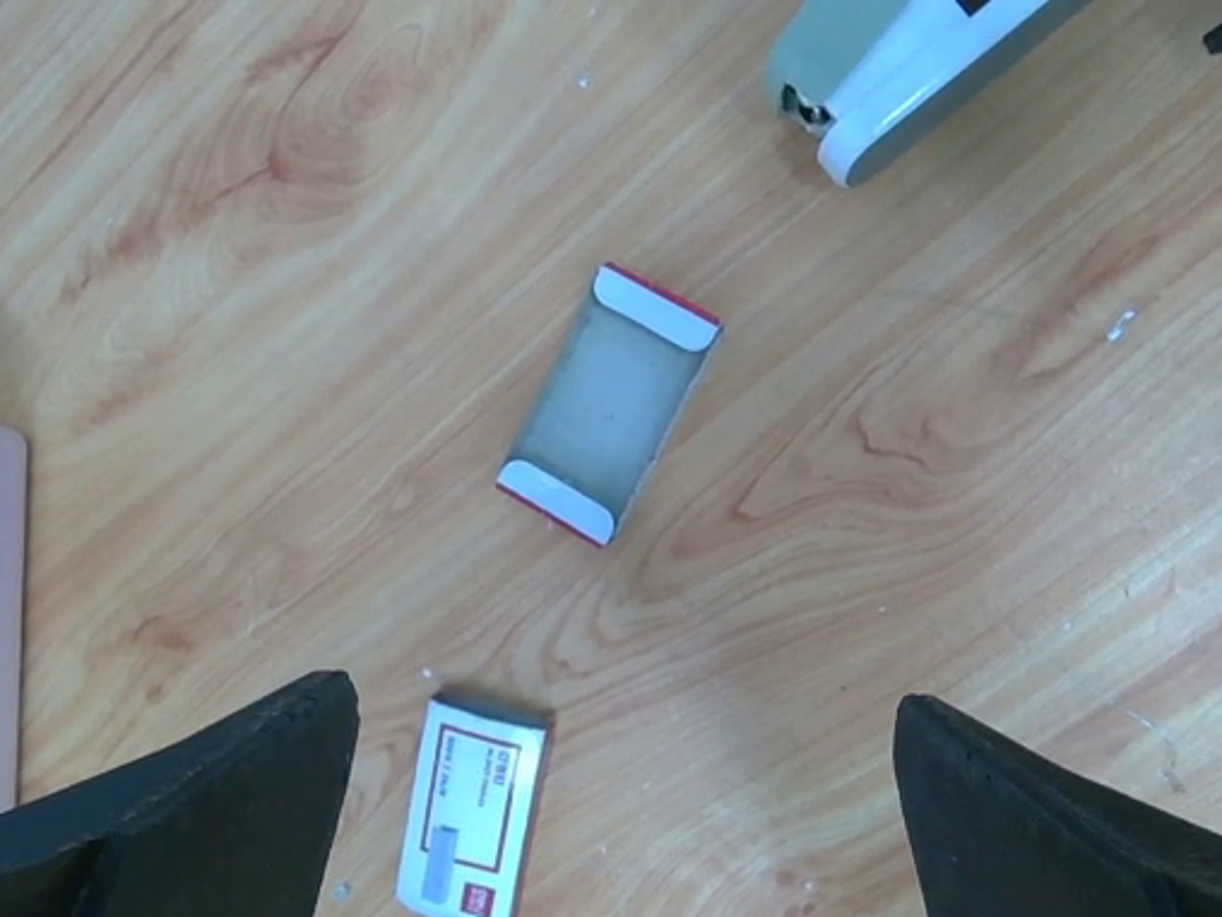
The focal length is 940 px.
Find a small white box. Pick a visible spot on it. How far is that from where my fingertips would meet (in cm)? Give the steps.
Where the fingertips would meet: at (618, 703), depth ≈ 14.9 cm
Small white box: at (482, 752), depth ≈ 28.4 cm
Forward = object depth - fingertip depth = 28.4 - 14.9 = 13.5 cm
Right of the fingertips ≈ -4.2 cm
Down from the fingertips ≈ 3.1 cm
Total distance = sqrt(forward^2 + right^2 + down^2) = sqrt(13.5^2 + (-4.2)^2 + 3.1^2) = 14.5 cm
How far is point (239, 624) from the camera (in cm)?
31.4
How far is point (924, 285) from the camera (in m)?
0.256
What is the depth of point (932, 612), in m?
0.265
